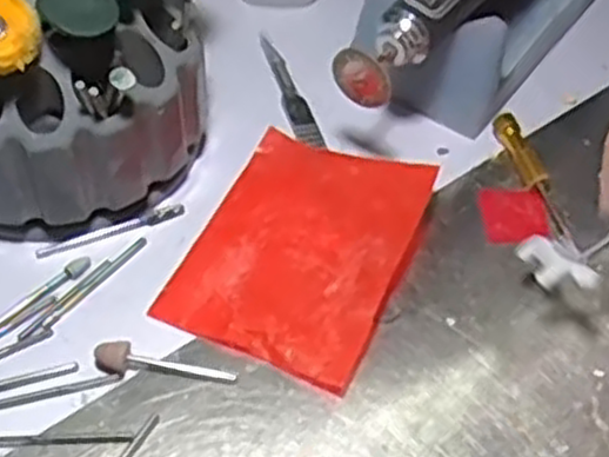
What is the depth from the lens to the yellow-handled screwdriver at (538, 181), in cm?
30.8
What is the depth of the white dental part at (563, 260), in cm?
26.0
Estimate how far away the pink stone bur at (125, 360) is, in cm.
25.8
